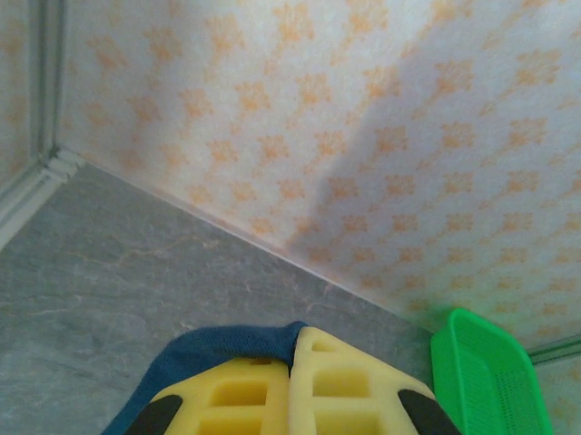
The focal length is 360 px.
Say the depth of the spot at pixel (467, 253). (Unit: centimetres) 69.9 centimeters
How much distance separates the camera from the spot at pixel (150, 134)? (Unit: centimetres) 61.8 centimeters
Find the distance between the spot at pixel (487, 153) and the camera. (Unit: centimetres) 53.8 centimeters
